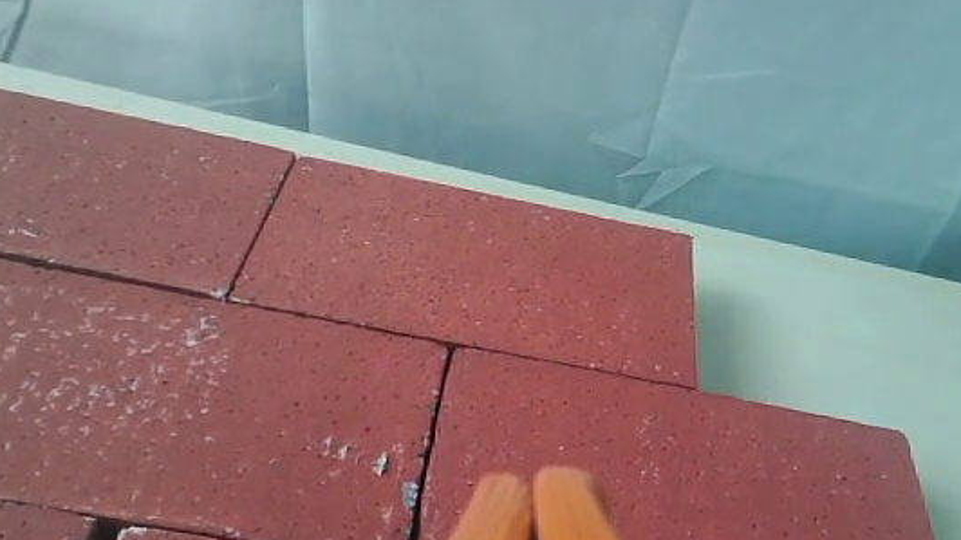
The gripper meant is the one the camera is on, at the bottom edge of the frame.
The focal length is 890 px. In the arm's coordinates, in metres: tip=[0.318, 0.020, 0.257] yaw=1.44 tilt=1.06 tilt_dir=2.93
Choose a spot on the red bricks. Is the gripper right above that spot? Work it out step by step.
Red bricks: pixel (508, 275)
Going straight down, the gripper lands: below the picture
Gap right in the picture ≈ 0.022 m
Gap up in the picture ≈ 0.266 m
Picture right, in the arm's axes = (cos(yaw), sin(yaw)) = (cos(1.44), sin(1.44)) = (0.130, 0.991)
Picture up, in the arm's axes = (-sin(yaw), cos(yaw)) = (-0.991, 0.130)
Move = gap right · picture right + gap up · picture up = 0.022 · (0.130, 0.991) + 0.266 · (-0.991, 0.130) = (-0.261, 0.056) m
Goal = tip + move = (0.318, 0.020) + (-0.261, 0.056) = (0.057, 0.076) m
Distance to move = √((-0.261)² + 0.056²) = 0.267 m
Lined up (within 0.02 m)? 0.267 ≥ 0.02, so no
